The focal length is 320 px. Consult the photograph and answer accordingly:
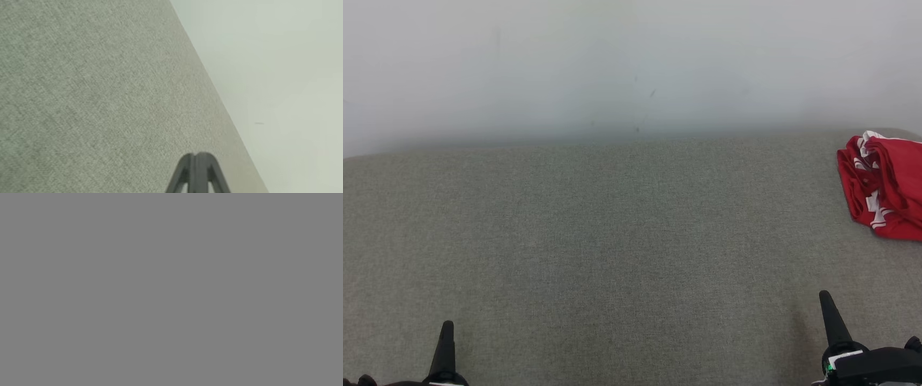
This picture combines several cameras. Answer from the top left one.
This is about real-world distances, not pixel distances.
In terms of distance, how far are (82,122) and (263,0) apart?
475mm

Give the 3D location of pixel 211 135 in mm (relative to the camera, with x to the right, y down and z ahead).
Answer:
(50, 48, 390)

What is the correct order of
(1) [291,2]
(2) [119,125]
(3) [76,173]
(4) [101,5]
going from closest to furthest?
(3) [76,173] < (2) [119,125] < (4) [101,5] < (1) [291,2]

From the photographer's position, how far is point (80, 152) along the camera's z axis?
0.624 ft

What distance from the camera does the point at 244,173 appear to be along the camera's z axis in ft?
1.455

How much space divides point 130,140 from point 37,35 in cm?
9.2

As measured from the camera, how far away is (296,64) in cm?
60.9

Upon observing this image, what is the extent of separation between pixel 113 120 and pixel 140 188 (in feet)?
0.172

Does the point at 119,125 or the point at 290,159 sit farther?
the point at 290,159

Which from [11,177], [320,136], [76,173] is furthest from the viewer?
[320,136]

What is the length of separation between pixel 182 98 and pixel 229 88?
314 mm

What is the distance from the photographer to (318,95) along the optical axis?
62.5cm

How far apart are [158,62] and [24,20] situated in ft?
0.524

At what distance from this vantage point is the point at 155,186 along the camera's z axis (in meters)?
0.235

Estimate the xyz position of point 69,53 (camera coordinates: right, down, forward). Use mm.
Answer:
(-67, -28, 219)

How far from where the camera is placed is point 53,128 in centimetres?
18.2

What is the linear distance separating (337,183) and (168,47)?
56.3cm

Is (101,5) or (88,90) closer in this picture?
(88,90)

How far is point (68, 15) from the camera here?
23.5cm

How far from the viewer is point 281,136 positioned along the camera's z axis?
0.672 meters

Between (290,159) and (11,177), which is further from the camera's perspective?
(290,159)

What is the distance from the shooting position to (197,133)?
35.0 centimetres

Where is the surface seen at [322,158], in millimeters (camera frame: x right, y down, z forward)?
(341, 138, 675)
